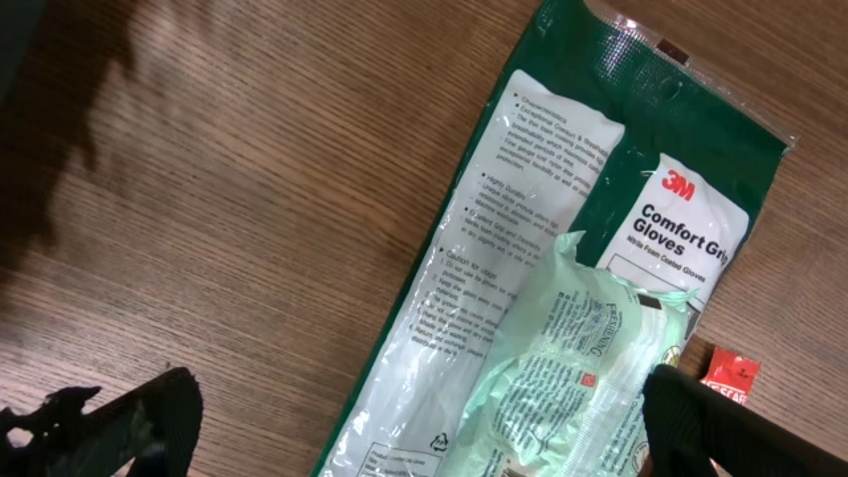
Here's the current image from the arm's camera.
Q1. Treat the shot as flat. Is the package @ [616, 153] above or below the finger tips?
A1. Above.

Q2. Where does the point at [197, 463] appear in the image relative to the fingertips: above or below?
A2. Below.

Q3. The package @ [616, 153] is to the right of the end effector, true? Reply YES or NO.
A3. YES.

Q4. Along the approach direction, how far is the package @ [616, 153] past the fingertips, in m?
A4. 0.107

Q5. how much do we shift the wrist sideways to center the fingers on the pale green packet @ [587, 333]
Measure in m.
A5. 0.058 to the right

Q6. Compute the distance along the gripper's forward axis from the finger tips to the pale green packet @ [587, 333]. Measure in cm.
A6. 5.0

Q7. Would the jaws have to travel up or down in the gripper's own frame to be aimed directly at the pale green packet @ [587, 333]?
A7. down

